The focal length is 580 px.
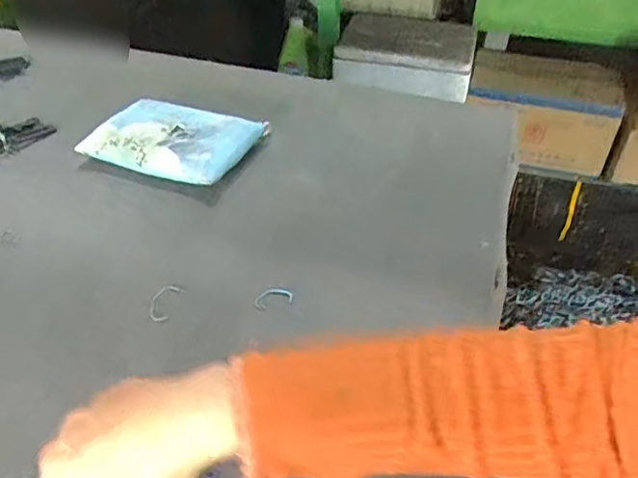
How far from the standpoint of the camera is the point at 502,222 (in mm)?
563

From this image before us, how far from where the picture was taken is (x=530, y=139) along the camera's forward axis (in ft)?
5.951

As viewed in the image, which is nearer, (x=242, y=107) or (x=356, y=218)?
(x=356, y=218)

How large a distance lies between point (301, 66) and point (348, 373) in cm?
167.0

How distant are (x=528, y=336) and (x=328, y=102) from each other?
1.679 ft

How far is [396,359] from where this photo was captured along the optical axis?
0.947 ft

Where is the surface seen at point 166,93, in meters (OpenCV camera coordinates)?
(-0.200, -0.190, 0.762)

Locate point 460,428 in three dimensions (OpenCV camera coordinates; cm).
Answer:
(6.8, 9.1, 27.9)

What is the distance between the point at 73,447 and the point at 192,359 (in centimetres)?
15.3

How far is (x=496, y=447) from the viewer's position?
11.17 inches

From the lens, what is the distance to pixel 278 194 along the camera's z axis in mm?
594

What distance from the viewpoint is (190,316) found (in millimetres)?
460

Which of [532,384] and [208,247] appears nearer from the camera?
[532,384]

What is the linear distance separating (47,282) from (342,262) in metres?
0.254

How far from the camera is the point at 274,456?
27.1 centimetres

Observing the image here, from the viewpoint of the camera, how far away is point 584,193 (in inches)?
28.77

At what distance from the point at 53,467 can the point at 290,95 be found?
1.865ft

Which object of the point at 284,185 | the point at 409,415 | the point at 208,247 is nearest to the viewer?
the point at 409,415

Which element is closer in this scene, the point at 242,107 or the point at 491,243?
the point at 491,243

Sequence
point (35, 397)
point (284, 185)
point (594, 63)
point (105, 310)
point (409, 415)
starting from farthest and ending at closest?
point (594, 63)
point (284, 185)
point (105, 310)
point (35, 397)
point (409, 415)

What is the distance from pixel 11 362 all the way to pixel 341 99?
1.600 feet

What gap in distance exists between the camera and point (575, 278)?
741 millimetres

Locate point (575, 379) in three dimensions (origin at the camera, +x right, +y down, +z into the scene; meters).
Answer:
(0.124, 0.068, 0.281)
